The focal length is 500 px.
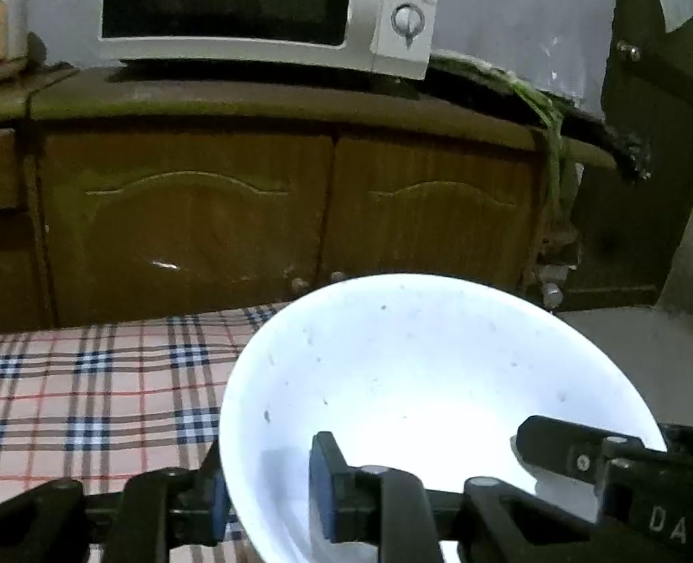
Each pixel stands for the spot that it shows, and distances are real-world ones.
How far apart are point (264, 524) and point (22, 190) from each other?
59.9 cm

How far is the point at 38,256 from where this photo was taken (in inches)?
22.97

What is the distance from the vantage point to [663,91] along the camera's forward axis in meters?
1.44

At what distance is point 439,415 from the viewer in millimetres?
199

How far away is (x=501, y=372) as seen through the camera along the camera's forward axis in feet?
0.66

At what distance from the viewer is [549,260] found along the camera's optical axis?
3.442 ft

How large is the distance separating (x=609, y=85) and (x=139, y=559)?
1669 millimetres

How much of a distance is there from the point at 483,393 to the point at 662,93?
1.80 metres

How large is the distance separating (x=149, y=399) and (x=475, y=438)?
0.34 metres

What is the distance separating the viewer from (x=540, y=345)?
0.19 m

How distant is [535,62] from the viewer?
3.678ft

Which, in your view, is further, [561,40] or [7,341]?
[561,40]

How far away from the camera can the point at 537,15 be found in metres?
1.13

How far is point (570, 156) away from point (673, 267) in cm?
164.8

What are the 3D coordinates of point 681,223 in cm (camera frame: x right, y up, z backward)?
(147.9, 29.1, -183.6)

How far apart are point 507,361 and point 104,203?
547 millimetres

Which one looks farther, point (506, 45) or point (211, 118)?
point (506, 45)

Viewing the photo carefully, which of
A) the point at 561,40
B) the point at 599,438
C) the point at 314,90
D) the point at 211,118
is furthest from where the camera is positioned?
the point at 561,40

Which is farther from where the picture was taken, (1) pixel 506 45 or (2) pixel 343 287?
(1) pixel 506 45

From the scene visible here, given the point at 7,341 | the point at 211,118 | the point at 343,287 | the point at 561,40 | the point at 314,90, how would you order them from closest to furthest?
the point at 343,287, the point at 7,341, the point at 211,118, the point at 314,90, the point at 561,40

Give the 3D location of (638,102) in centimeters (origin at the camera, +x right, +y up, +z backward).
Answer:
(99.6, 61.6, -141.2)

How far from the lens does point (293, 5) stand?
608mm

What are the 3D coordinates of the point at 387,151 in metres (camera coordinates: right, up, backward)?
(0.058, 0.177, -0.668)
